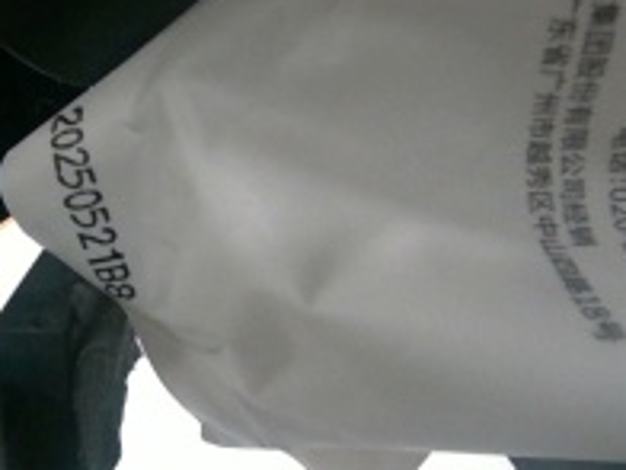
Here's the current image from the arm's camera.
* **distance from camera to the white bag at pixel (525, 155):** 63 millimeters
* **pixel (23, 414) z distance from camera:** 71 millimeters
* **line length pixel (228, 142) to the white bag at pixel (525, 155):** 27 millimeters
* **depth at pixel (538, 203):** 64 millimeters
* **depth to pixel (17, 439):** 72 millimeters
